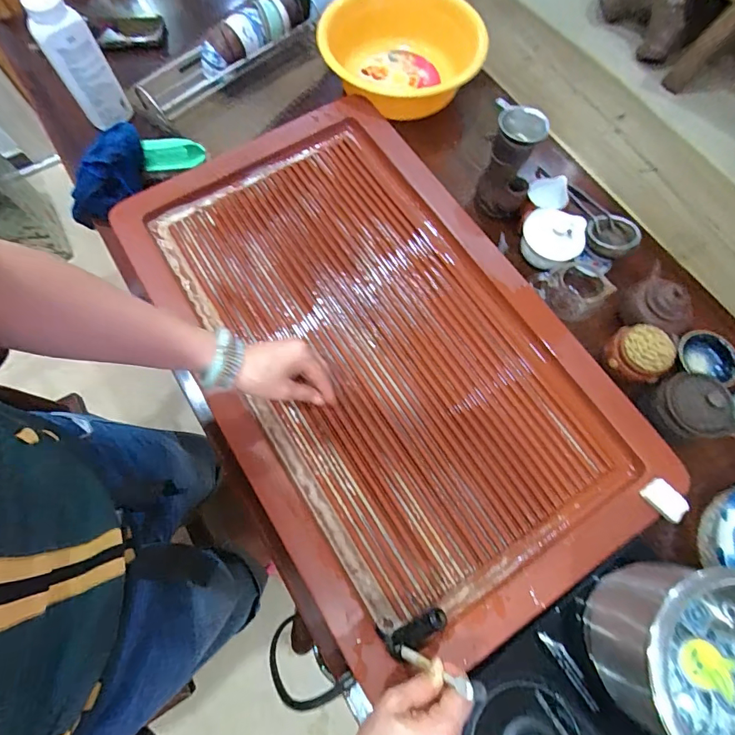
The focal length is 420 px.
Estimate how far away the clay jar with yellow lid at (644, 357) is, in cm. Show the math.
Endpoints: (603, 353), (677, 353)
Physical span ≈ 10.0 cm
Apparent span = 677 − 603 = 74 px
Distance = focal length × physical span ÷ apparent span = 420 × 10.0 ÷ 74 = 56.8 cm
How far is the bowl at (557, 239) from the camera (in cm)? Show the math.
Endpoints: (520, 239), (586, 239)
Physical span ≈ 10.1 cm
Apparent span = 586 − 520 = 66 px
Distance = focal length × physical span ÷ apparent span = 420 × 10.1 ÷ 66 = 64.3 cm
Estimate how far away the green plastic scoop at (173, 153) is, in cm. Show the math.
Endpoints: (144, 156), (206, 152)
Physical span ≈ 10.3 cm
Apparent span = √((206 − 144)² + (156 − 152)²) = 62 px
Distance = focal length × physical span ÷ apparent span = 420 × 10.3 ÷ 62 = 69.8 cm
